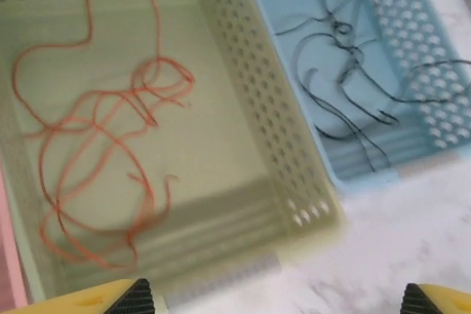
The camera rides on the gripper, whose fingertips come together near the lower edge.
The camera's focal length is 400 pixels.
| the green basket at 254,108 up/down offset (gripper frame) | 2.0in down |
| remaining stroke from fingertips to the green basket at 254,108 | 11.4in |
